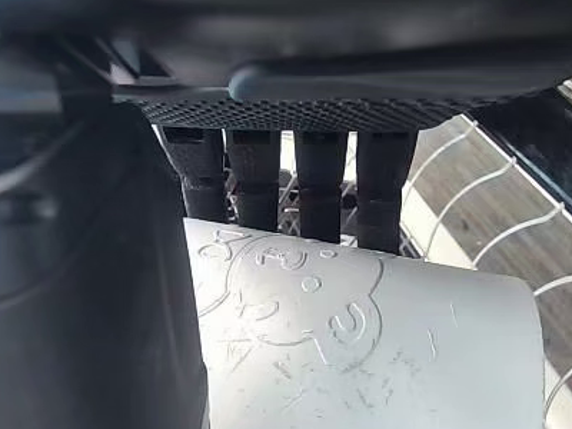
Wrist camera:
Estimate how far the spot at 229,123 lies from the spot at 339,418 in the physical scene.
approximately 6.3 cm
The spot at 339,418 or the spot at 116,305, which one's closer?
the spot at 116,305
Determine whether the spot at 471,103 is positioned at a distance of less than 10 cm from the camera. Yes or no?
yes
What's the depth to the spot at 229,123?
approximately 9.1 cm
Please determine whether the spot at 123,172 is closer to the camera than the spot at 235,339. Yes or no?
yes
